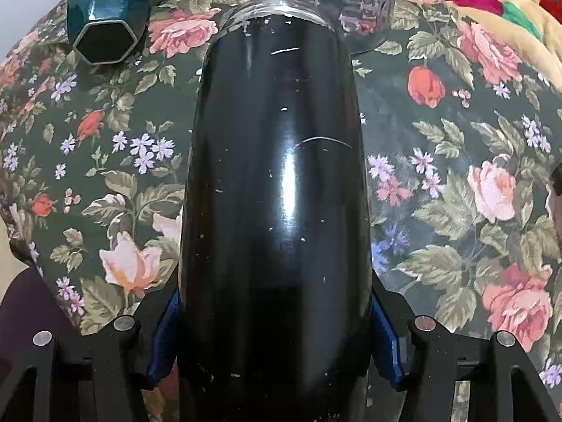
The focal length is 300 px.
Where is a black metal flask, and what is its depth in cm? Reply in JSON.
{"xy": [275, 349], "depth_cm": 6.7}
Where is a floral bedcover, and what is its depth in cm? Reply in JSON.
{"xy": [482, 237], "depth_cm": 11.6}
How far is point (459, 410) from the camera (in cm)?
9.2
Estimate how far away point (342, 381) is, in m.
0.07
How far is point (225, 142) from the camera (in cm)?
8.3
